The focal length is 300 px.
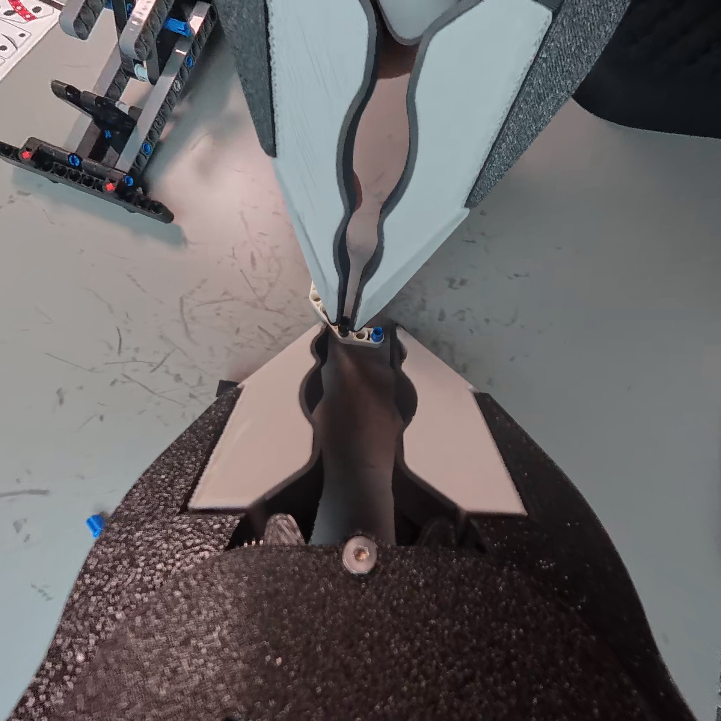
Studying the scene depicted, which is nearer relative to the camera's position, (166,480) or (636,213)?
(166,480)

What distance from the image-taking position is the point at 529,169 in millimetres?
178

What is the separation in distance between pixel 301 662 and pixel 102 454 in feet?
0.488

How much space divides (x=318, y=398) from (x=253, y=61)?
0.098 metres

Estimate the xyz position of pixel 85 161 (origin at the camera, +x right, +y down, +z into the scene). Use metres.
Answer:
(-0.140, -0.102, 0.154)

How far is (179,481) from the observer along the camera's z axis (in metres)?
0.067

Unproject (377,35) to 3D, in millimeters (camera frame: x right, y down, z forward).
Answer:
(4, -80, 75)

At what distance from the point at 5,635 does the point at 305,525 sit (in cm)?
12.7

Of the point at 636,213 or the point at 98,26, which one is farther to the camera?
the point at 98,26

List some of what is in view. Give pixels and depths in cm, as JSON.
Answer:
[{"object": "tiny black pin", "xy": [344, 326], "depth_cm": 13.7}, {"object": "table", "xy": [585, 312], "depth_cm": 16.0}]

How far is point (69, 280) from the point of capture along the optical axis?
0.157 m

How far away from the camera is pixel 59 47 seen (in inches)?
7.46

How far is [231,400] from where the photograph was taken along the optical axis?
9.1 centimetres

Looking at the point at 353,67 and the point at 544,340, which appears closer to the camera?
the point at 353,67

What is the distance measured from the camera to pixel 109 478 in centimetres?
13.7

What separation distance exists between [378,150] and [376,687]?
0.713 feet

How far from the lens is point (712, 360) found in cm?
15.5

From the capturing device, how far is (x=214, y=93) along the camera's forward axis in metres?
0.185
